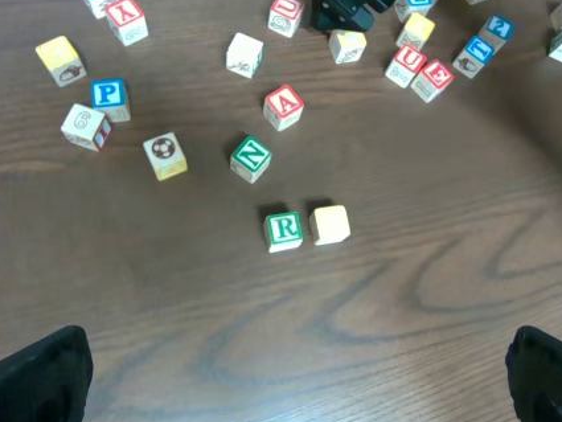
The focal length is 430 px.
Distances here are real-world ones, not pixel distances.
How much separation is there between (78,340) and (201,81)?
40.4cm

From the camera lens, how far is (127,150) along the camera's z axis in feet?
1.408

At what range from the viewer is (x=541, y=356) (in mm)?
80

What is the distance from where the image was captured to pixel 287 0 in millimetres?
468

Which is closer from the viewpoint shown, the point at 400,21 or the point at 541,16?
the point at 400,21

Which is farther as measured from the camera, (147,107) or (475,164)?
(475,164)

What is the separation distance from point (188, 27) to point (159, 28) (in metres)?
0.032

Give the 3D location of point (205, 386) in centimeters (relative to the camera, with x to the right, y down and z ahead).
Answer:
(-6.5, 15.2, 37.8)

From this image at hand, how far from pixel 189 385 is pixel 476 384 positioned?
0.270 m

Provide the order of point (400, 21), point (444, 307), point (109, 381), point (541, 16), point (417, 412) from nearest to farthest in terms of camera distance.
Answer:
point (109, 381) < point (417, 412) < point (444, 307) < point (400, 21) < point (541, 16)

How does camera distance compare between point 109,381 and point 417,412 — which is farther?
point 417,412

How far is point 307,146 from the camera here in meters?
0.456

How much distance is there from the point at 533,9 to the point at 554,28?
0.038 meters

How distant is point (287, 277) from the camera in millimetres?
415

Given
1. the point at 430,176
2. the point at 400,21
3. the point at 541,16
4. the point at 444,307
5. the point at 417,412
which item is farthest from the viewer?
the point at 541,16

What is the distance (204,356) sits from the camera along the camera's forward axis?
1.264 feet

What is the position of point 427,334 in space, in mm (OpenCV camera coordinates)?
(143, 120, 417)

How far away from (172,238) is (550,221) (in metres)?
0.409

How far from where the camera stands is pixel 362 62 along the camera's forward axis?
49.5cm

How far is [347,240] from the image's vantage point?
1.422 ft

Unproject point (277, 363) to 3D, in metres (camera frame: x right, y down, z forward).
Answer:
(-0.003, 0.137, 0.392)

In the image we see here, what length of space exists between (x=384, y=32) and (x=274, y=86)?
161mm

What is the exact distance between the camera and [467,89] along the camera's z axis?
19.88 inches
